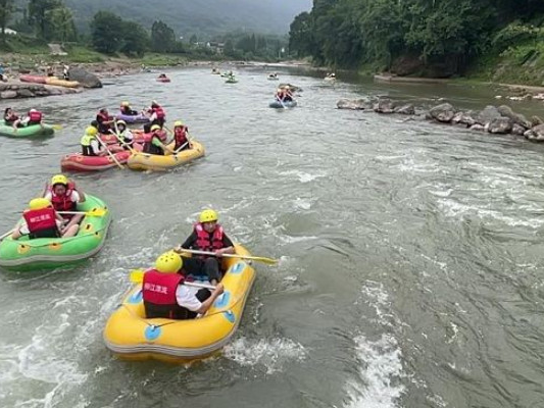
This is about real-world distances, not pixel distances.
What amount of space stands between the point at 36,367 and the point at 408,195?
8899mm

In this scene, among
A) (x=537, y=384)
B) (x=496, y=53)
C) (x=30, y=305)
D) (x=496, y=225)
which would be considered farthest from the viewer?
(x=496, y=53)

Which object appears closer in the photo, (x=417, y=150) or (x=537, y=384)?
(x=537, y=384)

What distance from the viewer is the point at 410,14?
49.5 m

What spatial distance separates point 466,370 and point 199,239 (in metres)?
3.93

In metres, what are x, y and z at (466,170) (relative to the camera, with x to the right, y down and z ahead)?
(5.42, -0.92, 14.38)

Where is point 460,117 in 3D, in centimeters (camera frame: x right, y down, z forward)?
(818, -374, 2241)

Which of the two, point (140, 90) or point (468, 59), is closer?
point (140, 90)

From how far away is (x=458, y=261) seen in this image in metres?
8.71

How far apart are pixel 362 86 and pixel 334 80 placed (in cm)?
859

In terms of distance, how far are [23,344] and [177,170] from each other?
27.7 feet

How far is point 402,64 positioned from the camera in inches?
2039

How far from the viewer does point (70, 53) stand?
229ft

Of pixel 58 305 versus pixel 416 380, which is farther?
pixel 58 305

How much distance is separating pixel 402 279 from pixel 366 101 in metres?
22.5

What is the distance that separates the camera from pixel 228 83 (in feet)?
149

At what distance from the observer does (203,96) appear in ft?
110

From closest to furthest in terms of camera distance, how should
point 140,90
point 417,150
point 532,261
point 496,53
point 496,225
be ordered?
point 532,261, point 496,225, point 417,150, point 140,90, point 496,53

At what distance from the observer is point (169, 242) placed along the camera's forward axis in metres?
9.56

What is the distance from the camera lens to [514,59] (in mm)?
40645

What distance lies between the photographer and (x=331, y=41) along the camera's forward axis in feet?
245

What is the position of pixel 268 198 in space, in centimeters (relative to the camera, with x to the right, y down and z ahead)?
(-7, -13, 1202)

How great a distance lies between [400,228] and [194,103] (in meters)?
21.6
